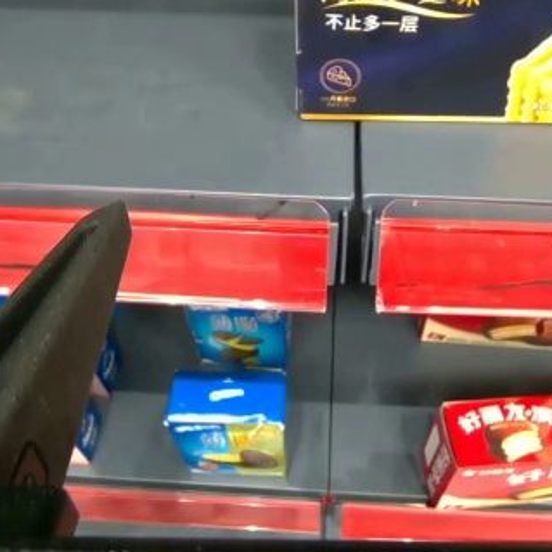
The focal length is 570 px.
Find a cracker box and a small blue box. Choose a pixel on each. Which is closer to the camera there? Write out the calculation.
Cracker box: pixel (488, 25), depth ≈ 22.3 cm
Small blue box: pixel (227, 405), depth ≈ 46.2 cm
Depths: 22.3 < 46.2
Answer: cracker box
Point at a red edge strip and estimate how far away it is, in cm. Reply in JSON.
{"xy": [388, 523], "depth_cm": 54.0}
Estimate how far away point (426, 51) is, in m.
0.232
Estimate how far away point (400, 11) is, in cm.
22.0
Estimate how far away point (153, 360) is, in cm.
62.3
